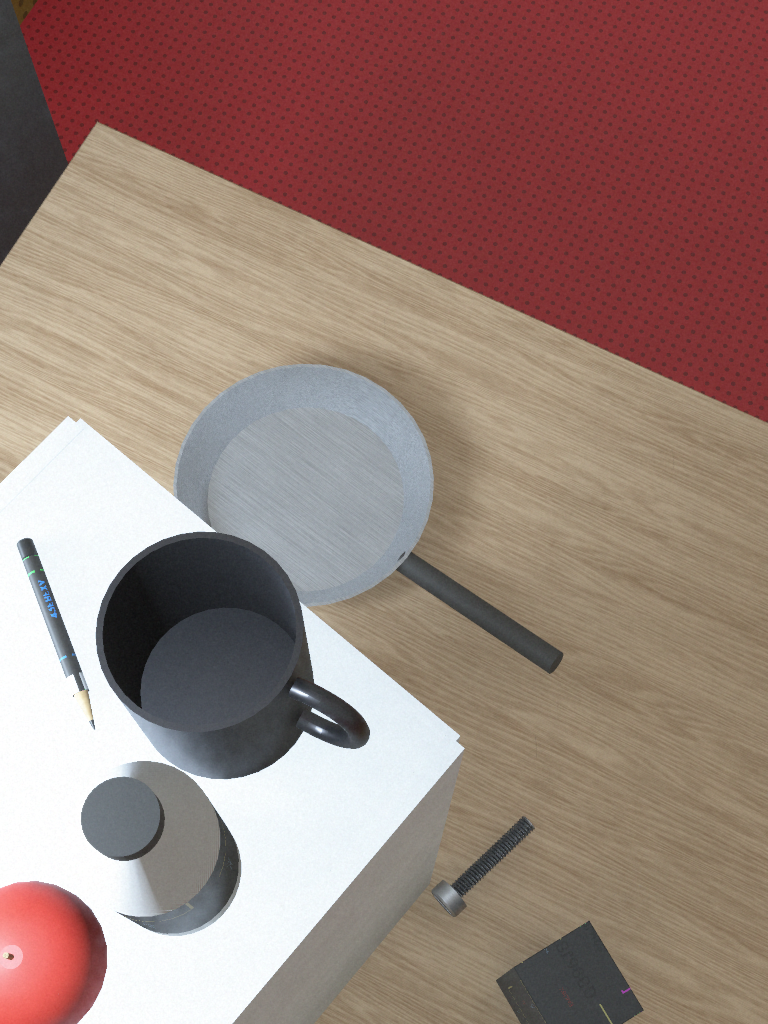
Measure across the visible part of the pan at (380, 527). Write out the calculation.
Actual size ≈ 40.8 cm
Edges: (220, 393), (553, 671)
Size in pixels = √((553 - 220)² + (671 - 393)²) = 434 px
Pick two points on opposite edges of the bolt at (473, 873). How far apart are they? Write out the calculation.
Actual size ≈ 10.6 cm
Edges: (441, 905), (528, 819)
Size in pixels = √((528 - 441)² + (905 - 819)²) = 122 px
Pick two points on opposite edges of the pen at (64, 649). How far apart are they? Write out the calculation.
Actual size ≈ 10.7 cm
Edges: (23, 538), (94, 729)
Size in pixels = √((94 - 23)² + (729 - 538)²) = 204 px
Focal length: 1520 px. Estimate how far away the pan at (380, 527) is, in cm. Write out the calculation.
Depth = focal length × actual size / size in pixels = 1520 × 40.8 / 434 = 142.9 cm
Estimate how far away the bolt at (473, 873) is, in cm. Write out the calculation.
Depth = focal length × actual size / size in pixels = 1520 × 10.6 / 122 = 132.1 cm
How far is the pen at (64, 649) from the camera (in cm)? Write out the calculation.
Depth = focal length × actual size / size in pixels = 1520 × 10.7 / 204 = 79.7 cm
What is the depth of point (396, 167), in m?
2.336
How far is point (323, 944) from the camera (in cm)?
83.3
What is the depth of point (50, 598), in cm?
77.1
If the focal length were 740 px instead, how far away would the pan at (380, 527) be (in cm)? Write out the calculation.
Depth = focal length × actual size / size in pixels = 740 × 40.8 / 434 = 69.6 cm
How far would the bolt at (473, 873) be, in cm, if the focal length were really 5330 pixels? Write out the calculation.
Depth = focal length × actual size / size in pixels = 5330 × 10.6 / 122 = 463.1 cm
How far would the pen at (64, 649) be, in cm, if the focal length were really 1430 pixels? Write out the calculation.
Depth = focal length × actual size / size in pixels = 1430 × 10.7 / 204 = 75.0 cm
